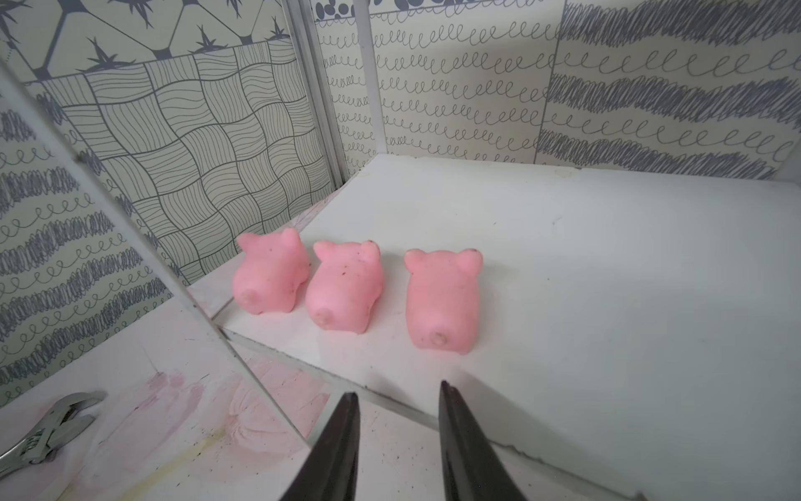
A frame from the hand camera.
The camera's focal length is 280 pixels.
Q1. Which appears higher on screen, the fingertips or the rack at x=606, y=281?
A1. the rack at x=606, y=281

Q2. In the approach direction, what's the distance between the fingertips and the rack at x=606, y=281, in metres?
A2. 0.049 metres

